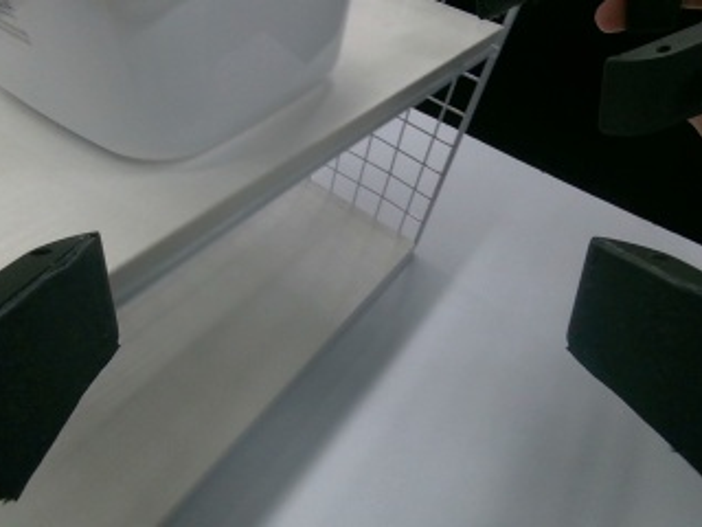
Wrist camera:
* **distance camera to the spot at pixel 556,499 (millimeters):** 311
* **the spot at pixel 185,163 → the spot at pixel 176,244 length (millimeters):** 33
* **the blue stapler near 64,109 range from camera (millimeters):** Blue stapler not found
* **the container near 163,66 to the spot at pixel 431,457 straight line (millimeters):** 277
